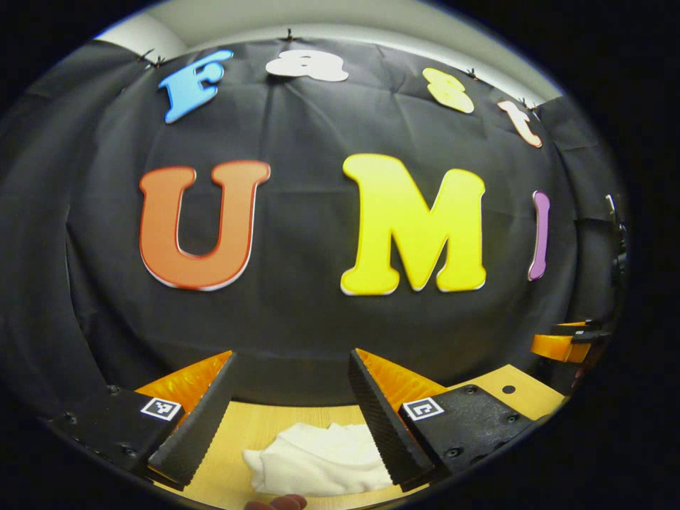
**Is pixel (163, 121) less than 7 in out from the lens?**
no

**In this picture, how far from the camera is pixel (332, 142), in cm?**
40.2

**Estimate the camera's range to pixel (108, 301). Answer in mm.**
292

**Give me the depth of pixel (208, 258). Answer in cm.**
36.8

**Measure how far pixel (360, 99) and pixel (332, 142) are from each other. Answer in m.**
0.171

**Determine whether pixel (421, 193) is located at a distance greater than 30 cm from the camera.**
yes

